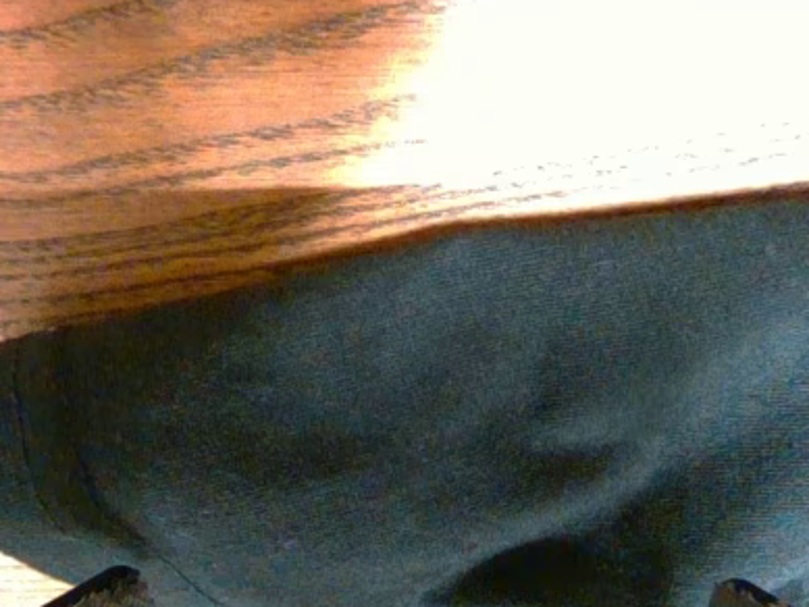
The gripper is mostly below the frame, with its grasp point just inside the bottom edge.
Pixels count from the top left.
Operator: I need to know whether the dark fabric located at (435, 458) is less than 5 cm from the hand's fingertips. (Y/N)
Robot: Y.
